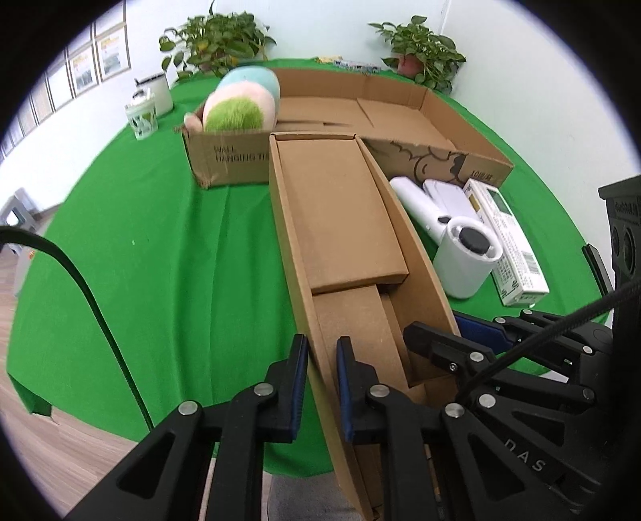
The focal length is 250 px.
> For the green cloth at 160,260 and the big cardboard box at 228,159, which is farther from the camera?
the big cardboard box
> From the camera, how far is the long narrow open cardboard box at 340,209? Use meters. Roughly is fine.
0.18 meters
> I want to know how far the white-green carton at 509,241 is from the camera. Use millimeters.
228 millimeters
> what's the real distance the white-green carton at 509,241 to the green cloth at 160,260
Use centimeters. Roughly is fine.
38 centimeters
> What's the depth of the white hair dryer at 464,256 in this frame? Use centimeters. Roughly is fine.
18 centimeters
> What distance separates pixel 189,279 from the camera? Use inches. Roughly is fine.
8 inches
